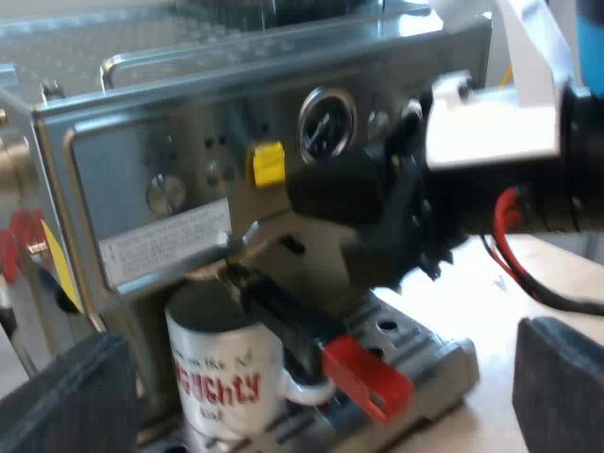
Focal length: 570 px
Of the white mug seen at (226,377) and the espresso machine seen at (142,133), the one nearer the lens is the espresso machine.
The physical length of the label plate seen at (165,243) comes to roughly 6.9 cm.
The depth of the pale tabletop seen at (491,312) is 63.8 cm.
